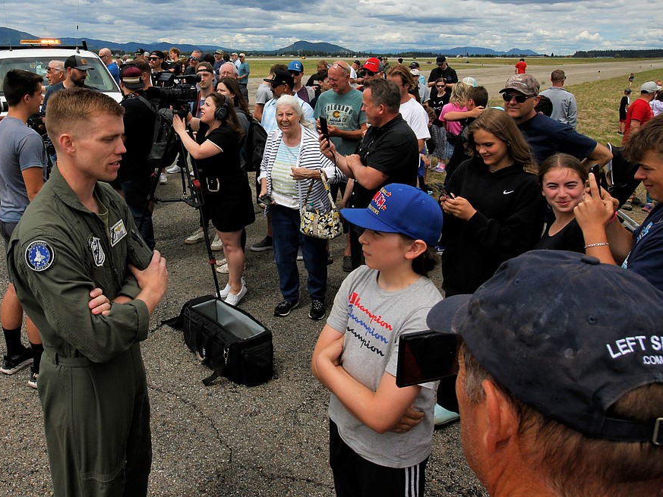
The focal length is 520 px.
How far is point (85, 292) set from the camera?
6.12 ft

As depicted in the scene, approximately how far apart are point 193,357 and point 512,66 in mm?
79688

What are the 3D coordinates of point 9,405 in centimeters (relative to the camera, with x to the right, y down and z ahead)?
(-227, 111, 362)

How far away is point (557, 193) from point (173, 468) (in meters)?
2.78

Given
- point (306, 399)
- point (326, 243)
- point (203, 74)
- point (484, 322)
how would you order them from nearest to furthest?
point (484, 322)
point (306, 399)
point (326, 243)
point (203, 74)

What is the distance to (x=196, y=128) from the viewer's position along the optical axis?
16.3 feet

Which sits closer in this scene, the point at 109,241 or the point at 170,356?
the point at 109,241

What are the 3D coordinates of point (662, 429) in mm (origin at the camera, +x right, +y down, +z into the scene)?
(508, 278, 819)

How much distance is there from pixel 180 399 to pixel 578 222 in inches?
113

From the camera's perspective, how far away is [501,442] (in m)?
0.97

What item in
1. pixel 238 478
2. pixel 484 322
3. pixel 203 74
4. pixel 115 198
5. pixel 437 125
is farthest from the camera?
pixel 437 125

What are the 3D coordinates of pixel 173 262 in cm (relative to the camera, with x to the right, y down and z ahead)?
(-188, 17, 616)

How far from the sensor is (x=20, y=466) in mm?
3066

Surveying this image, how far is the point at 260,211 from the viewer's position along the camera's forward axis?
26.8 feet

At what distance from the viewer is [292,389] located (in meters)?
3.91

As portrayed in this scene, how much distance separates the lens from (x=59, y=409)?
79.4 inches

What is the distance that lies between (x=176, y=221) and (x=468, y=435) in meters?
6.98

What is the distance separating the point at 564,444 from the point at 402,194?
142 cm

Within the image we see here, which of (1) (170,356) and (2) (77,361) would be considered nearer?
(2) (77,361)

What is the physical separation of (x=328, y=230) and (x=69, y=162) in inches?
104

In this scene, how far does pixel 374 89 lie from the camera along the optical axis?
4.10 metres

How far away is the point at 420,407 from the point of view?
205 centimetres

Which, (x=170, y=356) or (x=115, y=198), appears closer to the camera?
(x=115, y=198)
